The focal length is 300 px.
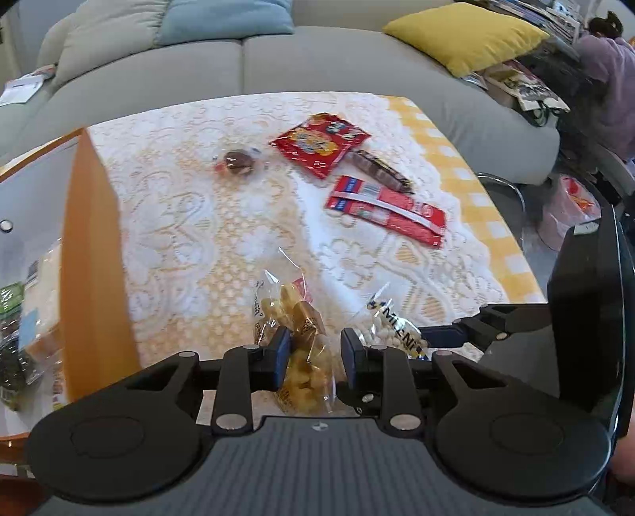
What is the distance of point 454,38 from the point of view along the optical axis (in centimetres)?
59.7

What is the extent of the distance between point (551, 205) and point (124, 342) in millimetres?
1179

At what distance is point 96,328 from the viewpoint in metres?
0.15

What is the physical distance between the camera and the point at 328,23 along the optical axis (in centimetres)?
81.4

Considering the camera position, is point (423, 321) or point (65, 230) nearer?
point (65, 230)

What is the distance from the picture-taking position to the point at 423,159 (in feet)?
1.29

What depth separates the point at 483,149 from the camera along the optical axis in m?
0.67

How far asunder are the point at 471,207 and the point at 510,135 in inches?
21.37

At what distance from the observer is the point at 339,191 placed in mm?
330

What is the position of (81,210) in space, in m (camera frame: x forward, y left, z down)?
(0.174, 0.186, -0.044)

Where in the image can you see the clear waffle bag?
[298, 337]

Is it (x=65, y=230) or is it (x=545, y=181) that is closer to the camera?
(x=65, y=230)

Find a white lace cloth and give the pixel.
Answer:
[222, 222]

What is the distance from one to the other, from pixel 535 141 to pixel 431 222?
0.73 meters

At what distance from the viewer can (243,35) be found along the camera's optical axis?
2.127ft

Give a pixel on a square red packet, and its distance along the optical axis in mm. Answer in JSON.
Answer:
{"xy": [319, 144], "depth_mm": 345}

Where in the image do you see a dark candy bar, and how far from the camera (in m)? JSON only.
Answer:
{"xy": [380, 170], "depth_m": 0.341}

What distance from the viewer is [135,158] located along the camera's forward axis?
1.133 feet

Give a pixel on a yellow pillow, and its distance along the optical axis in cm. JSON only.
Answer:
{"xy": [464, 31], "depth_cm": 58.5}

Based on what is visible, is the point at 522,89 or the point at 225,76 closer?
the point at 225,76

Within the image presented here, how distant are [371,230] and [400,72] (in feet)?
1.73

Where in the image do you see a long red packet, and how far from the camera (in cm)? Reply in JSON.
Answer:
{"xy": [387, 210], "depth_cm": 31.5}

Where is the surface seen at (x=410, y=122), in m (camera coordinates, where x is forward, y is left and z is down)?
(0.450, -0.156, -0.247)
